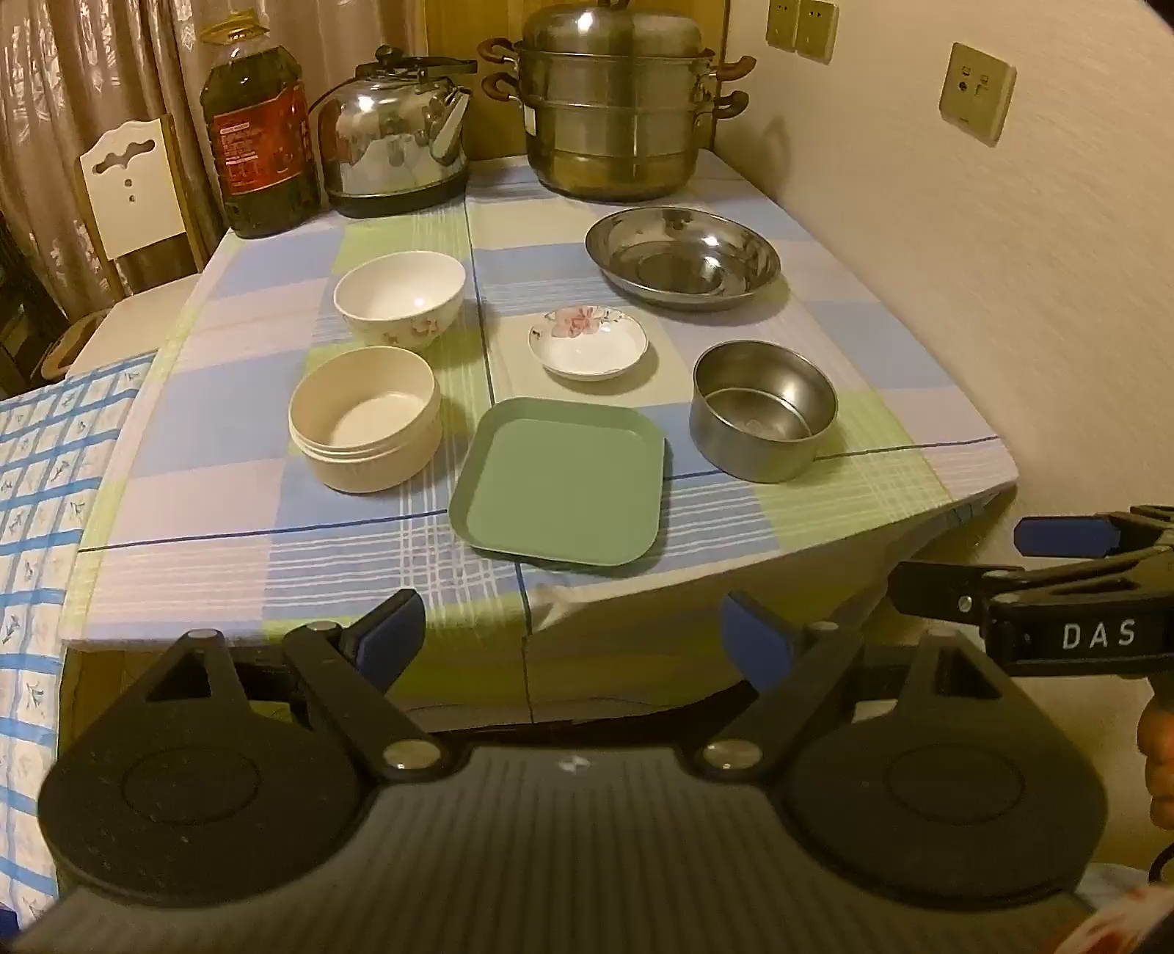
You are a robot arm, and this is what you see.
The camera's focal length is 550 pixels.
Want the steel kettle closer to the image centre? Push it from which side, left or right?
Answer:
Left.
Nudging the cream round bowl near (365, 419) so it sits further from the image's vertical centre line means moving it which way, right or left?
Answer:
Left.
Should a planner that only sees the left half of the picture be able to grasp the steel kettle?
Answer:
Yes.
